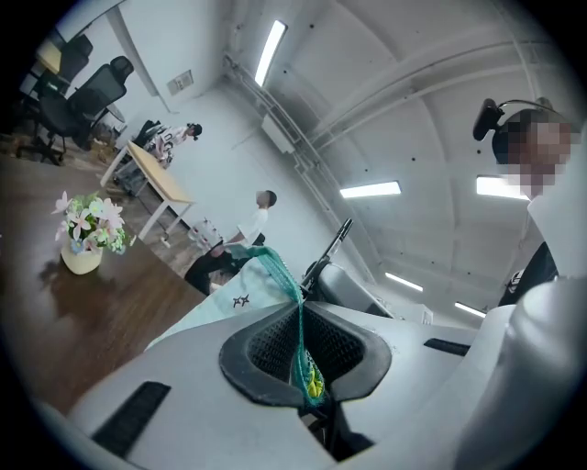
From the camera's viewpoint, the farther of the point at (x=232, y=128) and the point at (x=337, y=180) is the point at (x=337, y=180).
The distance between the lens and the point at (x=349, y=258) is 4.71 m.
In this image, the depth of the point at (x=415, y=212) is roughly 2.56 m.
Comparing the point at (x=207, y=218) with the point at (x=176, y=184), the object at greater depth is the point at (x=207, y=218).
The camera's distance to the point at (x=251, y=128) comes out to 2.87 m.
